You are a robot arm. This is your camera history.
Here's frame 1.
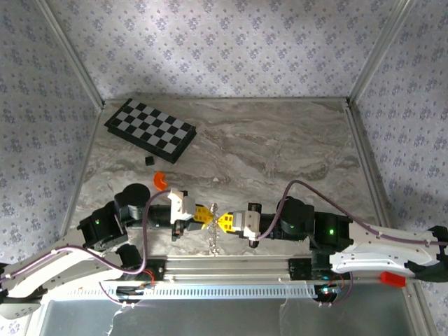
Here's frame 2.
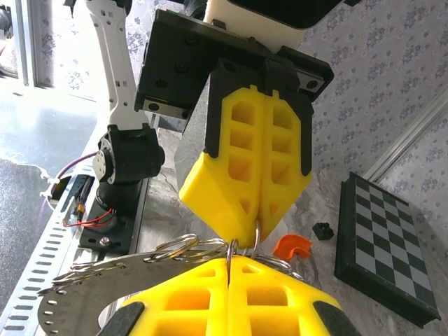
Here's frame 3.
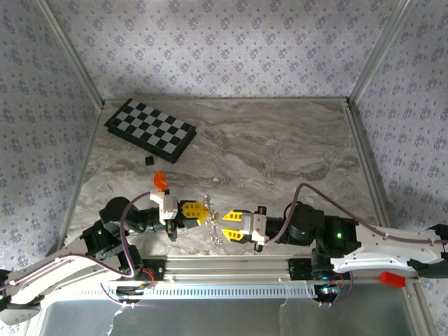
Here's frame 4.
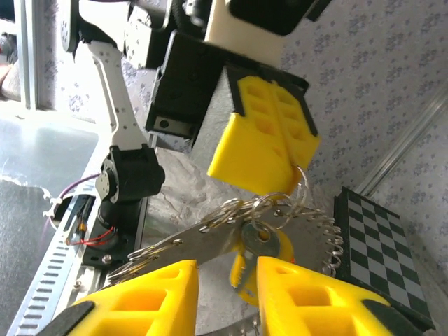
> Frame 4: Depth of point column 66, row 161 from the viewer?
0.544 meters.
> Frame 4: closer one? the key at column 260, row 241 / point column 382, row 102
The key at column 260, row 241.
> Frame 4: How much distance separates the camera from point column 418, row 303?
0.518 meters.
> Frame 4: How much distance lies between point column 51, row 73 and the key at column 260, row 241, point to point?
0.687 meters.
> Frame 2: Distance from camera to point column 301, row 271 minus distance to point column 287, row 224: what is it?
-0.082 meters.
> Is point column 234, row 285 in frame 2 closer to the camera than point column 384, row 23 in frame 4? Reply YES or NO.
YES.
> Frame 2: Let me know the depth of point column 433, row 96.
0.755 meters.
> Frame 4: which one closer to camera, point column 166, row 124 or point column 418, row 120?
Point column 166, row 124.
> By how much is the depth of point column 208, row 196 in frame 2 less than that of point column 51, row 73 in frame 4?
0.507 meters.
